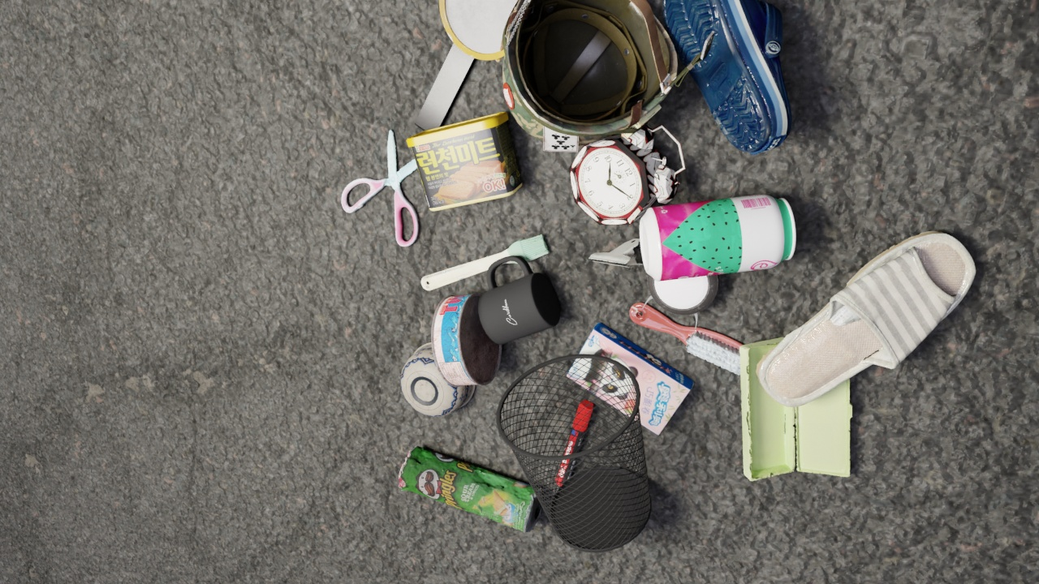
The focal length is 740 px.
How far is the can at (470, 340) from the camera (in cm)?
104.8
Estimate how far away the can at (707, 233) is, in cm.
87.8
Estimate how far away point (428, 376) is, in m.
1.107
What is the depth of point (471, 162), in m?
0.958
